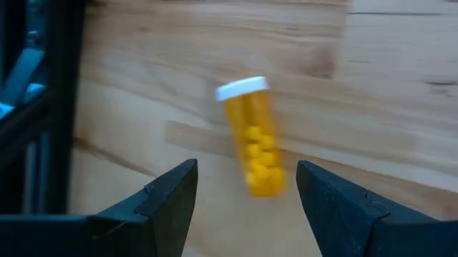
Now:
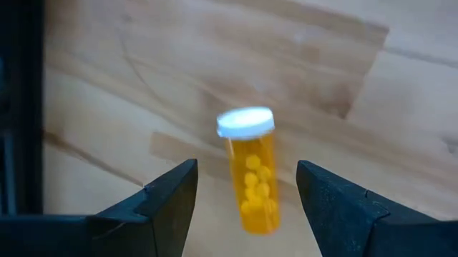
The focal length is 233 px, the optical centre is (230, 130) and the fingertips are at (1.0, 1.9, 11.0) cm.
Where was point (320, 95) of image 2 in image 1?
[305, 62]
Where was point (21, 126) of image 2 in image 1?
[57, 131]
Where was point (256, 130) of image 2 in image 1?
[250, 88]
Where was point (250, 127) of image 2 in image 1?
[244, 84]
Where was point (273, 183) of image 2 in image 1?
[275, 151]
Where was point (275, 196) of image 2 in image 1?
[278, 163]
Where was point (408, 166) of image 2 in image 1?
[401, 114]
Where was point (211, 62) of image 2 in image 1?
[212, 52]
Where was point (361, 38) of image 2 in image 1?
[330, 8]
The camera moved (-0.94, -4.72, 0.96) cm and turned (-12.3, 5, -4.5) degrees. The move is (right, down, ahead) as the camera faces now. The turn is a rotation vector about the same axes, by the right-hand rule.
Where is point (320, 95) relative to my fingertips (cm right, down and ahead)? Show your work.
In image 1: (305, 62)
Lens distortion: small
Corrected for the turn = (305, 62) rotated by (12.3, -5, 4.5) degrees = (296, 12)
Parallax in y = 12 - 95 = -83 px
Pixels from centre = 12 - 130 = -118 px
Depth = (focal length * move down - pixels from centre * move ahead) / parallax = (233 * (-4.72) - (-118) * 0.96) / (-83) = (-1099.76 - (-113.28)) / (-83) = -986.48 / (-83) = 11.9 cm
Right of the camera = (x - centre x) * depth / focal length = (320 - 230) * 11.9 / 233 = 4.6 cm
Down from the camera = (y - centre y) * depth / focal length = (95 - 130) * 11.9 / 233 = -1.8 cm
From the fingertips = (right, down, depth) - fingertips = (4.6, -1.8, 11.9) - (1.0, 1.9, 11.0) = (3.6, -3.7, 0.9) cm
Would closing now pinch that exact spot? no
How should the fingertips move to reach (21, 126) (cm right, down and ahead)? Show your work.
In image 1: (57, 131)
Lens distortion: small
Corrected for the turn = (57, 131) rotated by (12.3, -5, 4.5) degrees = (20, 62)
Parallax in y = 62 - 126 = -64 px
Pixels from centre = 62 - 130 = -68 px
Depth = (focal length * move down - pixels from centre * move ahead) / parallax = (233 * (-4.72) - (-68) * 0.96) / (-64) = (-1099.76 - (-65.28)) / (-64) = -1034.48 / (-64) = 16.2 cm
Right of the camera: about -14.8 cm
Down from the camera: about -0.3 cm
From the fingertips = (right, down, depth) - fingertips = (-14.8, -0.3, 16.2) - (1.0, 1.9, 11.0) = (-15.8, -2.2, 5.2) cm
Would closing now pinch that exact spot? no
